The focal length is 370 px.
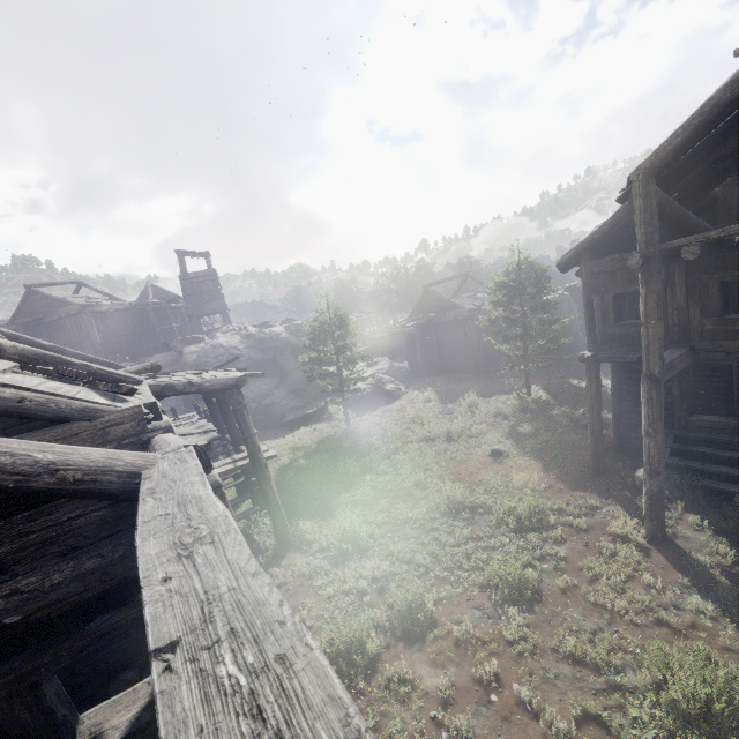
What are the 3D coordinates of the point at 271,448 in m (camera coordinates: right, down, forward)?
(-5.50, 4.46, 20.84)

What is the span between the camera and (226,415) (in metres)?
12.8

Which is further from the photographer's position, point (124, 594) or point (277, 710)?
point (124, 594)

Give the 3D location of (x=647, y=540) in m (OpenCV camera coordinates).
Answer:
(7.18, 4.43, 9.55)

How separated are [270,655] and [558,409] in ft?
71.0

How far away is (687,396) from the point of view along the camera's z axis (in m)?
12.2

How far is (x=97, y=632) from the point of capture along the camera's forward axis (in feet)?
9.21

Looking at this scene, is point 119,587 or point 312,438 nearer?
point 119,587

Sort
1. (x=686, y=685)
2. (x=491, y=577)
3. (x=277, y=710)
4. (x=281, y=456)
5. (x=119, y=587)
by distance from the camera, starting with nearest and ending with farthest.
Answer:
(x=277, y=710) → (x=119, y=587) → (x=686, y=685) → (x=491, y=577) → (x=281, y=456)

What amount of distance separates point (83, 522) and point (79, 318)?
3898 centimetres

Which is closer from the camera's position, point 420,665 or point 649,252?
point 420,665

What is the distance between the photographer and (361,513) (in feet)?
42.5

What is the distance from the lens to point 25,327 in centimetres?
3412

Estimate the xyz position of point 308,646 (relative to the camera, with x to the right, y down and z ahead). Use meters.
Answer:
(-0.17, 0.77, 1.03)

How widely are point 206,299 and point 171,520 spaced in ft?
125

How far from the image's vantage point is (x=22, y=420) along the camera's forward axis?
4.65 meters

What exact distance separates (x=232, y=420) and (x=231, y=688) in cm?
1279

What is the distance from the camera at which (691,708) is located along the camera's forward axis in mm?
5371

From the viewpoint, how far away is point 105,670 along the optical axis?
16.1 feet

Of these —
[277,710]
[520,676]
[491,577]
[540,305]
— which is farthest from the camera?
[540,305]

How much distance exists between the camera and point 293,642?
1.05 meters

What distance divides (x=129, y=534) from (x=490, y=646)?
733cm

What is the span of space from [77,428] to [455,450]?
1435 cm
